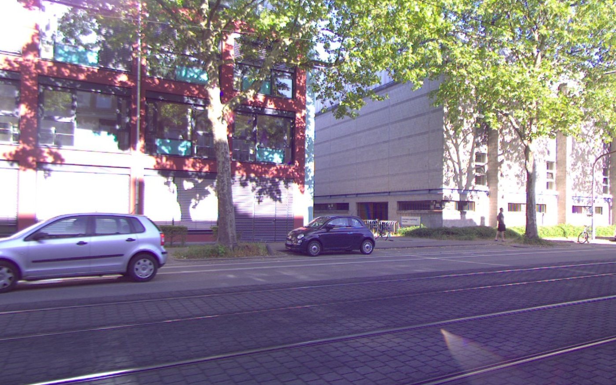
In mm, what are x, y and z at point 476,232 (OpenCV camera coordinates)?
(10270, 2325, 25720)

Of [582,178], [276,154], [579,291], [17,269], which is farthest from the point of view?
[582,178]

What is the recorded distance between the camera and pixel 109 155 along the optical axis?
18226 millimetres

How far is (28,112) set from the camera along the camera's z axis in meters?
17.0

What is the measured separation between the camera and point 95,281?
9208mm

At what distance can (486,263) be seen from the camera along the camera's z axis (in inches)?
483

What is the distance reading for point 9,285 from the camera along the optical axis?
27.2 feet

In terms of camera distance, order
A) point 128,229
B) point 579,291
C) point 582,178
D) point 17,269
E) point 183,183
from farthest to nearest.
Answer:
point 582,178 → point 183,183 → point 128,229 → point 17,269 → point 579,291

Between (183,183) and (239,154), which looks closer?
(183,183)

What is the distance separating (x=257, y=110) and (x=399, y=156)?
40.8 ft

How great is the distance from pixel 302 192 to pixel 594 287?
55.9 ft

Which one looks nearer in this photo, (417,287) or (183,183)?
(417,287)

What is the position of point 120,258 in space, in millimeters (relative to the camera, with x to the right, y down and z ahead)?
(-3889, 1332, 9255)

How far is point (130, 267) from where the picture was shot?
30.7ft

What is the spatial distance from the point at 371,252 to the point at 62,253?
35.7 feet

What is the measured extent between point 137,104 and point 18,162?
4.79m

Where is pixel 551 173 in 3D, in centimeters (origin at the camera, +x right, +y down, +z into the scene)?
(1848, -136, 3189)

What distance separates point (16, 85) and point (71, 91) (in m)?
1.75

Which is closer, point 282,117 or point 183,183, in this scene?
point 183,183

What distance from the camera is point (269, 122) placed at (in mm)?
25216

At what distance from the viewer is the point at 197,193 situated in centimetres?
1993

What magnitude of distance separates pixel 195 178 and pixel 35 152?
598cm

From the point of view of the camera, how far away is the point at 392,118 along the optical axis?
102 ft
